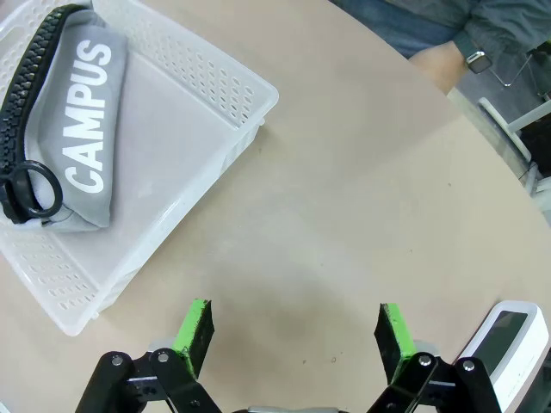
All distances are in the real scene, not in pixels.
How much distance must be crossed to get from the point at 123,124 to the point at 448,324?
1.116 ft

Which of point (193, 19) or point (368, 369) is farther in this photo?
point (193, 19)

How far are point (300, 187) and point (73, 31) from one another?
0.843 ft

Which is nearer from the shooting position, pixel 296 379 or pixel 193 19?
pixel 296 379

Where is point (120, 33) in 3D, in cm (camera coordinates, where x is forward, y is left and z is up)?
(24.6, 14.5, 17.8)

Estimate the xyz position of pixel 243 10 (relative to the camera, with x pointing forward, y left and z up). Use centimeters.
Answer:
(28.8, 2.9, 22.2)

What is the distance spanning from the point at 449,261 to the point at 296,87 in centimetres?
20.6

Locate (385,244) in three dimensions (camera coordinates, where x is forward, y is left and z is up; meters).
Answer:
(0.242, -0.093, -0.023)

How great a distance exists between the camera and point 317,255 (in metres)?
0.24

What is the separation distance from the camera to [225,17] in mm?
287

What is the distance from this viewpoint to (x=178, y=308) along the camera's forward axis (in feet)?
0.78

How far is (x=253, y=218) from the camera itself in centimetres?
24.7

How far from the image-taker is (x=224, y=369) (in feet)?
0.75

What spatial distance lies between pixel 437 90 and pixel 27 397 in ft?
1.79

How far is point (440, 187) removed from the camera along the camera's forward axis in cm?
25.1

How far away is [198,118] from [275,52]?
102 mm

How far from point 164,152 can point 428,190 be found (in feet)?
0.76

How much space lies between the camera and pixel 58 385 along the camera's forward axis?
229mm

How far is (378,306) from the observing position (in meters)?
0.23

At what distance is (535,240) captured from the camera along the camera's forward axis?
0.24 m
